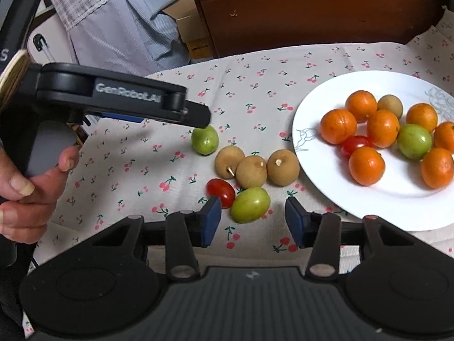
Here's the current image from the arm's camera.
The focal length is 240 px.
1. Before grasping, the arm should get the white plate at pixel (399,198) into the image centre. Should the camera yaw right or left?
Right.
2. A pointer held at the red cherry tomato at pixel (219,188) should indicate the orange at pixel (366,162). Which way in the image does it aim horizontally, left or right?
Right.
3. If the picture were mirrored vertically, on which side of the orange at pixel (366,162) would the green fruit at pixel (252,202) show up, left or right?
Left.
